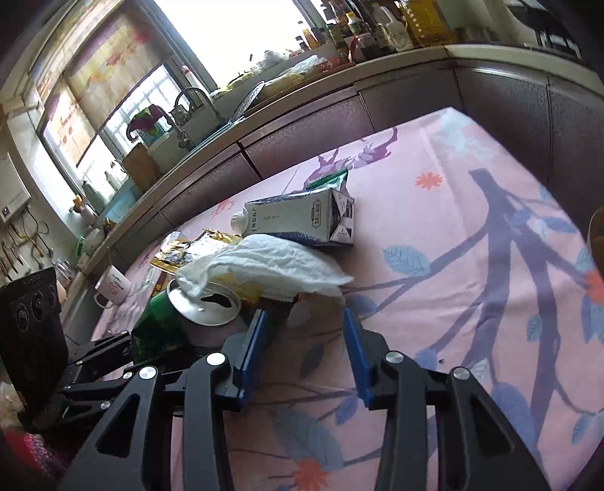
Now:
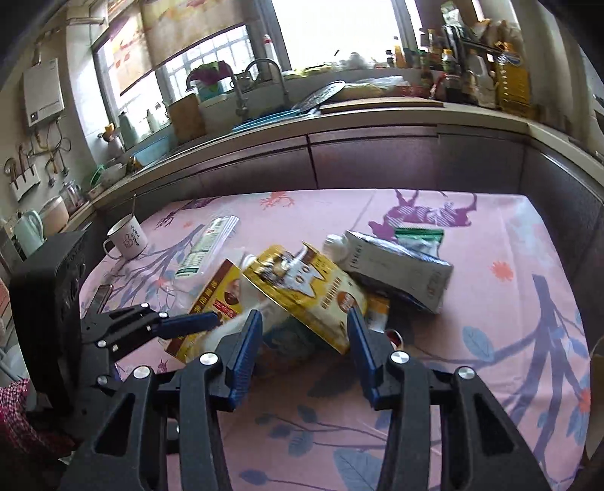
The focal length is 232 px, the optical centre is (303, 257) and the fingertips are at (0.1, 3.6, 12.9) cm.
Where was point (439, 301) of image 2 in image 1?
[334, 229]
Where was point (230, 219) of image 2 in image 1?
[176, 234]
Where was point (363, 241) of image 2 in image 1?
[256, 205]
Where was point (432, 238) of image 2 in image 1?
[337, 179]
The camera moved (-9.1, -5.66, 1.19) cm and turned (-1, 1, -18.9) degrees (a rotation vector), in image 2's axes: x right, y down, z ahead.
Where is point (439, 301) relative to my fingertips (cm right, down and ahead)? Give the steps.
Match in image 1: (334, 229)
Lens distortion: too large to triangulate
Depth: about 17.2 cm
Right of the camera: about 11.6 cm
Down from the camera: about 3.7 cm
Offset = (right, down, depth) - fingertips = (11.6, 3.7, 17.2) - (0.1, 3.6, 12.9) = (11.5, 0.1, 4.3) cm
Between the fingers? no
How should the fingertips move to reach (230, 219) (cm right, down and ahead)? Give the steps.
Match in image 1: (176, 234)
Lens distortion: too large to triangulate
Depth: about 32.4 cm
Right of the camera: about -10.6 cm
Down from the camera: about -5.6 cm
Offset = (right, down, depth) - fingertips = (-10.6, -5.6, 32.4) - (0.1, 3.6, 12.9) = (-10.7, -9.2, 19.5) cm
Between the fingers? no
